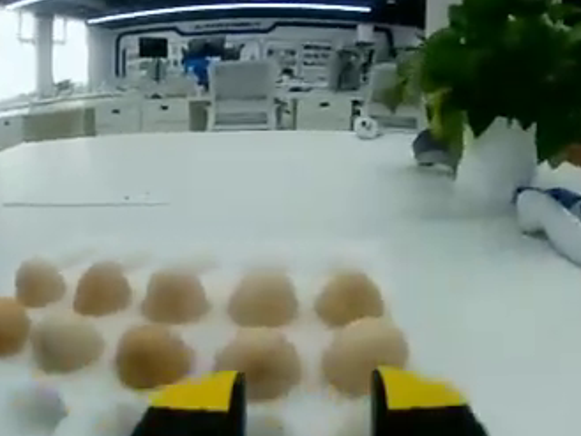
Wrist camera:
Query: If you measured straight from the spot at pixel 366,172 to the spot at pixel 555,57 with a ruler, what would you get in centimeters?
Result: The spot at pixel 366,172 and the spot at pixel 555,57 sit about 36.6 cm from each other.
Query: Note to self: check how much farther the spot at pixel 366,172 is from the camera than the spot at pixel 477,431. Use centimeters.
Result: The depth of the spot at pixel 366,172 exceeds that of the spot at pixel 477,431 by 55.8 cm.
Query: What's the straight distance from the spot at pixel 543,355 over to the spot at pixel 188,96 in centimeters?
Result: The vector from the spot at pixel 543,355 to the spot at pixel 188,96 has a length of 274.9 cm.
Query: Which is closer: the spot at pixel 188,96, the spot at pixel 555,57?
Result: In the depth comparison of the spot at pixel 188,96 and the spot at pixel 555,57, the closer one is the spot at pixel 555,57.
